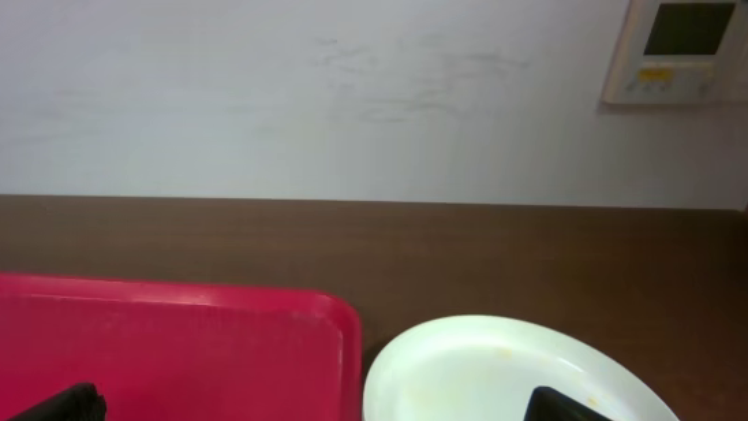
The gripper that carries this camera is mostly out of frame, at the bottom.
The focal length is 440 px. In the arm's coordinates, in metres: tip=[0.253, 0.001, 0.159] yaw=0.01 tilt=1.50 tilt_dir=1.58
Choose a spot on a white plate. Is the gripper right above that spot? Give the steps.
White plate: pixel (456, 375)
Spot straight below the gripper: below the image
Gap right in the image ≈ 0.105 m
Gap up in the image ≈ 0.176 m
Image right, in the arm's axes = (cos(yaw), sin(yaw)) = (cos(0.01), sin(0.01)) = (1.000, 0.010)
Image up, in the arm's axes = (-sin(yaw), cos(yaw)) = (-0.010, 1.000)
Move = gap right × image right + gap up × image up = 0.105 × (1.000, 0.010) + 0.176 × (-0.010, 1.000) = (0.103, 0.177) m
New position = tip + move = (0.253, 0.001) + (0.103, 0.177) = (0.356, 0.178) m
Distance to move = √(0.103² + 0.177²) = 0.205 m
Lined up (within 0.02 m)? 0.205 ≥ 0.02, so no
